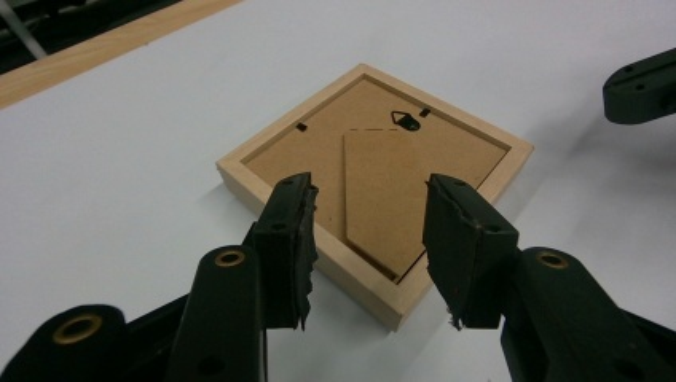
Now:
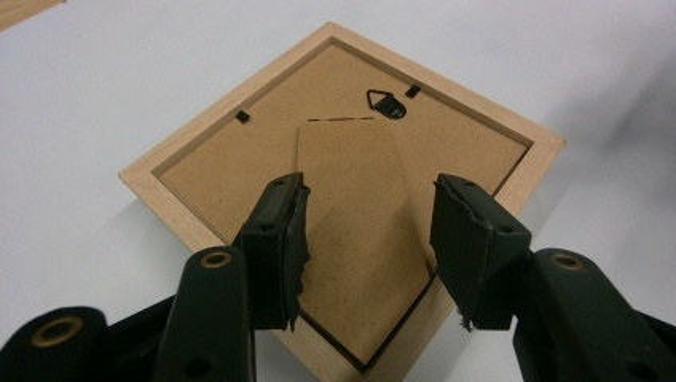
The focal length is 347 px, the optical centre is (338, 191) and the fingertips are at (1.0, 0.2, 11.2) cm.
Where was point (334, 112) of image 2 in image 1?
[368, 125]
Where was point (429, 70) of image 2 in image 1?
[436, 98]
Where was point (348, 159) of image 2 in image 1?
[380, 156]
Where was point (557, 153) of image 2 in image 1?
[528, 155]
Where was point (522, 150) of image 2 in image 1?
[502, 153]
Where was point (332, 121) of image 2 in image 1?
[367, 131]
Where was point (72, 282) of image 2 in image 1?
[167, 245]
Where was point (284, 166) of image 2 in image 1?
[334, 160]
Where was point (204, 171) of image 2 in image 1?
[277, 162]
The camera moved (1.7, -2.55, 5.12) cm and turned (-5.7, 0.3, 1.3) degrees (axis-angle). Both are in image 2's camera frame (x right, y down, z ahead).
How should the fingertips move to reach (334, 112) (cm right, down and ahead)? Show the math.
Match in image 1: (368, 125)
Lens distortion: small
With the camera's turn undone = (368, 125) rotated by (5.7, -0.3, -1.3) degrees = (365, 88)
Shift in x = 365 - 334 = 31 px
Pixels from centre = 365 - 338 = 27 px
Depth = (focal length · move right - pixels from centre · move ahead) / shift = (347 · 1.7 - 27 · 5.12) / 31 = (589.9 - 138.24) / 31 = 451.66 / 31 = 14.6 cm
Right of the camera = (x - centre x) · depth / focal length = (334 - 338) · 14.6 / 347 = -0.2 cm
Down from the camera = (y - centre y) · depth / focal length = (112 - 191) · 14.6 / 347 = -3.3 cm
From the fingertips = (right, down, depth) - fingertips = (-0.2, -3.3, 14.6) - (1.0, 0.2, 11.2) = (-1.2, -3.5, 3.4) cm
Between the fingers? no
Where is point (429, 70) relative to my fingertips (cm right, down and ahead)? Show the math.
Match in image 1: (436, 98)
Lens distortion: small, but the parallax is too slight for a reliable depth
Depth by eye ≈ 15.0 cm
Right of the camera = (x - centre x) · depth / focal length = (429 - 338) · 15.0 / 347 = 3.9 cm
Down from the camera = (y - centre y) · depth / focal length = (70 - 191) · 15.0 / 347 = -5.2 cm
From the fingertips = (right, down, depth) - fingertips = (3.9, -5.2, 15.0) - (1.0, 0.2, 11.2) = (2.9, -5.4, 3.8) cm
Between the fingers? no
